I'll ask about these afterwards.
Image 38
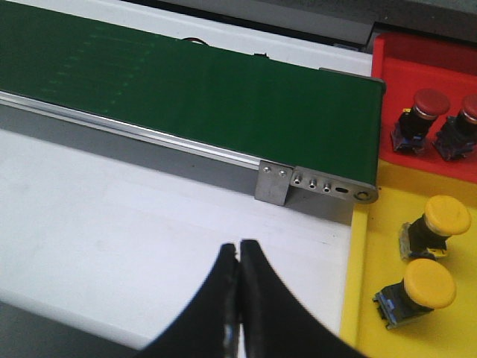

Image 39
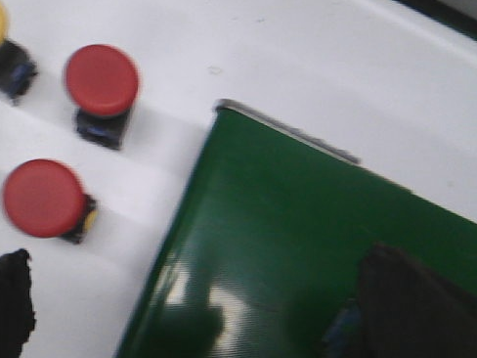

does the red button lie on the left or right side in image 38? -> Right.
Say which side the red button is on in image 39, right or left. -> Left.
